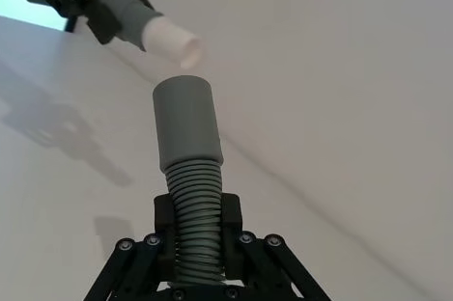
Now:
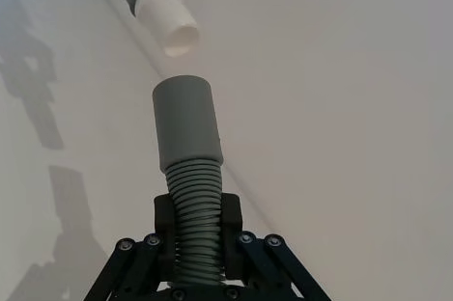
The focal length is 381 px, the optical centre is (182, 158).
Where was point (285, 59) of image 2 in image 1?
[293, 67]
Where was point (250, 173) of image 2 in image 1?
[295, 187]
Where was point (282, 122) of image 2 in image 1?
[310, 127]
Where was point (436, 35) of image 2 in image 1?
out of view
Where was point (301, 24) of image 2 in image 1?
[297, 29]
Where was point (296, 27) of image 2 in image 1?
[293, 34]
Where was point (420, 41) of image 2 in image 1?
[422, 5]
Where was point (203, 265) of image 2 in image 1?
moved
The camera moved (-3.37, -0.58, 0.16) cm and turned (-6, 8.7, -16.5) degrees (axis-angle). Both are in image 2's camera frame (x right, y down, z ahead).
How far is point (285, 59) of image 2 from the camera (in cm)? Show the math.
In image 1: (293, 67)
Lens distortion: small
Corrected for the turn = (293, 67) rotated by (6, -8.7, 16.5) degrees = (262, 56)
Shift in x = 262 - 285 = -23 px
Pixels from centre = 262 - 182 = 80 px
Depth = (focal length * move right - pixels from centre * move ahead) / shift = (381 * (-3.37) - 80 * 0.16) / (-23) = (-1283.97 - 12.8) / (-23) = -1296.77 / (-23) = 56.4 cm
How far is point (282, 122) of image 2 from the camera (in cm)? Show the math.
In image 1: (310, 127)
Lens distortion: small
Corrected for the turn = (310, 127) rotated by (6, -8.7, 16.5) degrees = (259, 117)
Shift in x = 259 - 282 = -23 px
Pixels from centre = 259 - 182 = 77 px
Depth = (focal length * move right - pixels from centre * move ahead) / shift = (381 * (-3.37) - 77 * 0.16) / (-23) = (-1283.97 - 12.32) / (-23) = -1296.29 / (-23) = 56.4 cm
